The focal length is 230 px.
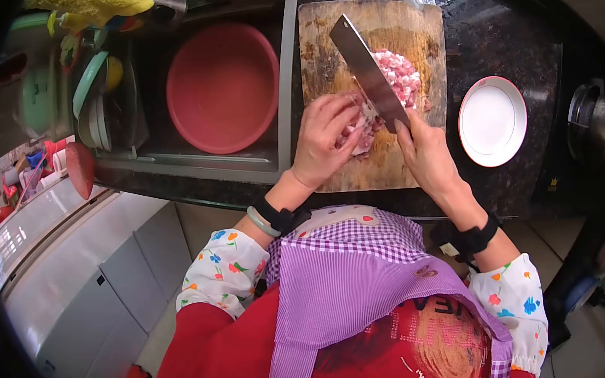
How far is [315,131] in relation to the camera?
1.022 feet

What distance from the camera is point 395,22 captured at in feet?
0.940

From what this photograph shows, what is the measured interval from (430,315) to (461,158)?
13.67 inches

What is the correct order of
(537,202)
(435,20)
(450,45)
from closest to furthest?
(435,20)
(450,45)
(537,202)

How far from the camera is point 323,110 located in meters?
0.314

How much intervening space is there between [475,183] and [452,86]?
214 millimetres

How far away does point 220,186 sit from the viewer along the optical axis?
490 mm

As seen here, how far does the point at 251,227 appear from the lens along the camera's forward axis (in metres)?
0.336

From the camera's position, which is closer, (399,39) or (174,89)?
(399,39)

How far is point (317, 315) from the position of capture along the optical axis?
157 mm

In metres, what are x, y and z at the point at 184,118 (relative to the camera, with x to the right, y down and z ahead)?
(-0.318, -0.178, 0.543)

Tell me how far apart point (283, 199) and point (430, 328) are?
255 mm

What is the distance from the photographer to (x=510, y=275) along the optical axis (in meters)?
0.191

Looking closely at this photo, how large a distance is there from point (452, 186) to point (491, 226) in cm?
7.8

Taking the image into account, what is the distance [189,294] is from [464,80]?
0.554 metres

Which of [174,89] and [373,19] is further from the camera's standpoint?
[174,89]

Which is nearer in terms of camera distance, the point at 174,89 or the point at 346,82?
the point at 346,82

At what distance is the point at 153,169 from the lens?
0.514 m

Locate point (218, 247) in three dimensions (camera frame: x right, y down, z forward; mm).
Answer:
(-118, 81, 302)

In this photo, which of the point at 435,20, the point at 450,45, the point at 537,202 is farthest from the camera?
the point at 537,202

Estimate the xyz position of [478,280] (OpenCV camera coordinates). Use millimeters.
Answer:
(231, 131, 232)

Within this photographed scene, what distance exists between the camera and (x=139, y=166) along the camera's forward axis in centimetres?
52.7

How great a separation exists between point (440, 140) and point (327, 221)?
0.217 meters
